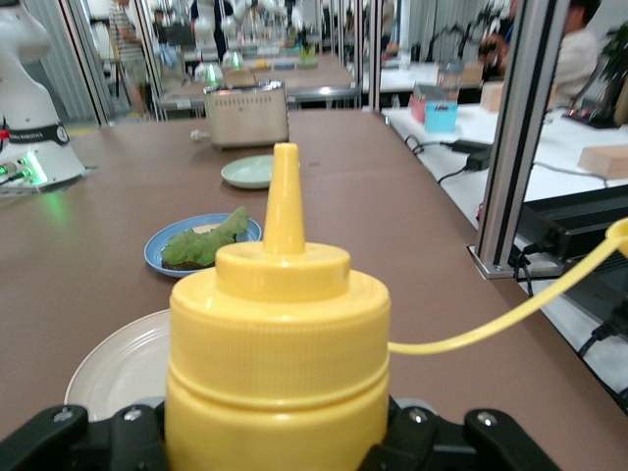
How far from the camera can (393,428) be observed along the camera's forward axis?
10.5 cm

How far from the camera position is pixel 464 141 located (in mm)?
1091

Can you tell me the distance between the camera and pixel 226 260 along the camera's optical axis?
8.9 centimetres

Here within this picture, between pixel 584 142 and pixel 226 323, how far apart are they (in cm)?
134.7

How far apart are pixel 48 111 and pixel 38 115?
0.026 meters

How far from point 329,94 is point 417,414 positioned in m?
2.181

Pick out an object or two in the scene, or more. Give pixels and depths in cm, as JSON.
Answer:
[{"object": "bottle", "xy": [280, 354], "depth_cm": 7.6}]

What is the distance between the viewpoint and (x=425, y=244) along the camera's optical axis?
0.649 metres

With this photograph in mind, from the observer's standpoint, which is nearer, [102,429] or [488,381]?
[102,429]

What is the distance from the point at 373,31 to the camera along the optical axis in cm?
144.4

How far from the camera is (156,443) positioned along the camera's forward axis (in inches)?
3.62

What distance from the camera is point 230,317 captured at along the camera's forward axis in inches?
3.04

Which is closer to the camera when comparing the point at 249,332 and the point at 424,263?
the point at 249,332

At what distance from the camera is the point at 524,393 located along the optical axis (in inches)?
15.27

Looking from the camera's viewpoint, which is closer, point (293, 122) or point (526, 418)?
point (526, 418)

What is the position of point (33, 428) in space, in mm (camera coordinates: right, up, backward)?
(-72, -49, -96)

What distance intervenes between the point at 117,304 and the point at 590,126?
1480 mm

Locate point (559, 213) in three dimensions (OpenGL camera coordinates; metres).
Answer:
(0.399, 0.039, -0.617)
